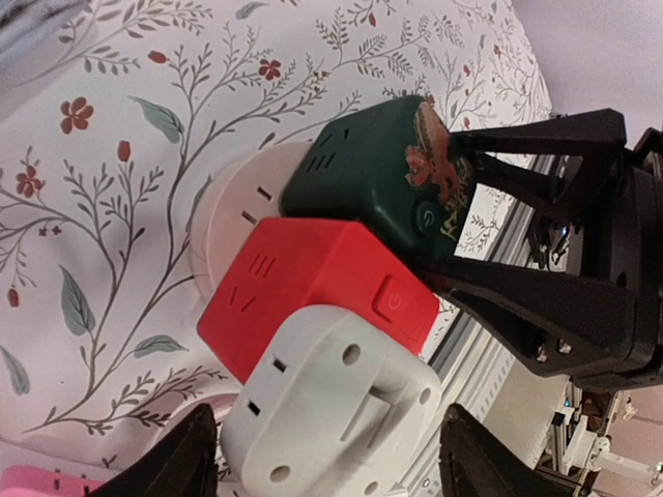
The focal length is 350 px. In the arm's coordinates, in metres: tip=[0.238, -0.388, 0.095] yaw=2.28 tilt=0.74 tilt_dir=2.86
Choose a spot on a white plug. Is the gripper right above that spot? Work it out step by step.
White plug: pixel (332, 414)
Where the gripper would land: (329, 426)
Gap right in the image ≈ -0.007 m
Gap up in the image ≈ 0.011 m
Image right, in the arm's axes = (cos(yaw), sin(yaw)) = (cos(2.28), sin(2.28)) = (-0.651, 0.759)
Image up, in the arm's axes = (-sin(yaw), cos(yaw)) = (-0.759, -0.651)
Move = gap right × image right + gap up × image up = -0.007 × (-0.651, 0.759) + 0.011 × (-0.759, -0.651) = (-0.004, -0.012) m
Goal = tip + move = (0.238, -0.388) + (-0.004, -0.012) = (0.234, -0.400) m
Distance to move = √((-0.004)² + (-0.012)²) = 0.013 m
Lined up (within 0.02 m)? 0.013 < 0.02, so yes
